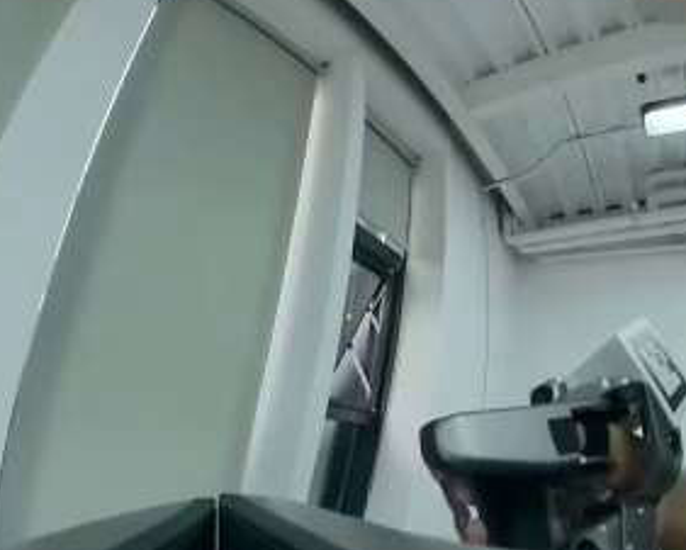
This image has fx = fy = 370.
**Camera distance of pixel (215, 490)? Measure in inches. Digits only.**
39.7

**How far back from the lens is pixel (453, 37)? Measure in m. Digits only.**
1.851

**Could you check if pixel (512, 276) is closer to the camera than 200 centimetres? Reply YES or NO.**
NO

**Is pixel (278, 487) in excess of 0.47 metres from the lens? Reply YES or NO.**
YES

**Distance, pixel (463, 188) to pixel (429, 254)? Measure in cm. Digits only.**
60.9

